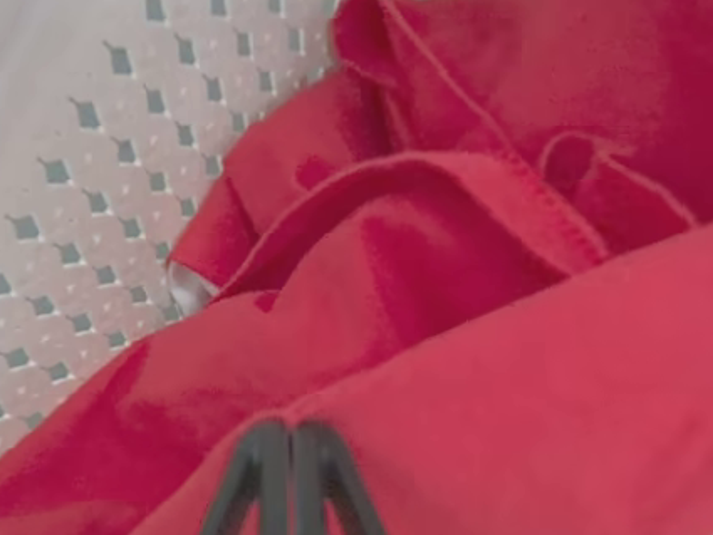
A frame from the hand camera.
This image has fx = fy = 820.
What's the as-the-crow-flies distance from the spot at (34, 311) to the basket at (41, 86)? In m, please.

0.056 m

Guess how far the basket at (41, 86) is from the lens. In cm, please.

17.0 cm

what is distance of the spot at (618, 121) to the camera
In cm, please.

16.7 cm

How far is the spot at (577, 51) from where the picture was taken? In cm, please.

17.6 cm

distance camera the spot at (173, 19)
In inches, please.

7.7 in

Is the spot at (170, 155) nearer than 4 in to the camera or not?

no

